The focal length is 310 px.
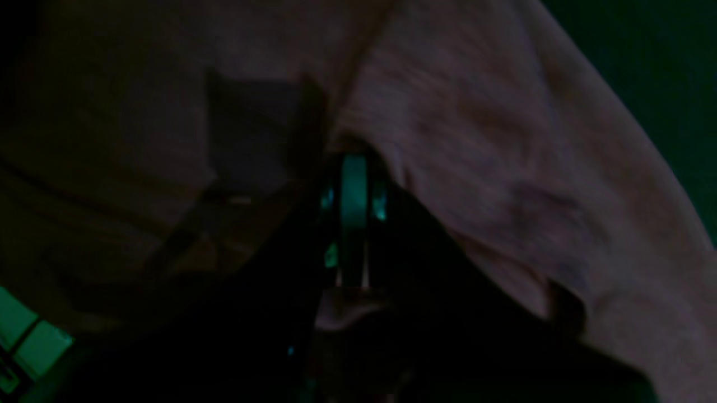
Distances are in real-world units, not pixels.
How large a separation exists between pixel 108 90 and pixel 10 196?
0.058 meters

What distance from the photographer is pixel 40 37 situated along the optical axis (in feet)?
0.361

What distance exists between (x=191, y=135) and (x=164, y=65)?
2.7 cm

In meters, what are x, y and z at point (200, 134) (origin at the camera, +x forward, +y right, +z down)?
(0.117, -0.061, -0.026)

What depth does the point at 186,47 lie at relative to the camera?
111mm

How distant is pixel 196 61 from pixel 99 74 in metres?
0.037

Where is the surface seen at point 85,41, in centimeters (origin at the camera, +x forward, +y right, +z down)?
(11.0, -10.0, -5.9)

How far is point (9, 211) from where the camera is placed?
0.117m

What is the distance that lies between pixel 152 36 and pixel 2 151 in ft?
0.254

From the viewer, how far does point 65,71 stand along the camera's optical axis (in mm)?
113

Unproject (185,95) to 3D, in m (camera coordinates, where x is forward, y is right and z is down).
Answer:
(0.116, -0.066, -0.040)

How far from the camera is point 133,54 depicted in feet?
0.367

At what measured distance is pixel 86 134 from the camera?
0.118 m

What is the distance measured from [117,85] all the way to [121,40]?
0.016m

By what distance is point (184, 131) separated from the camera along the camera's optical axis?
11.7 centimetres

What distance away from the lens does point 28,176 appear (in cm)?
11.9

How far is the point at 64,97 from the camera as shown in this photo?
0.115 meters
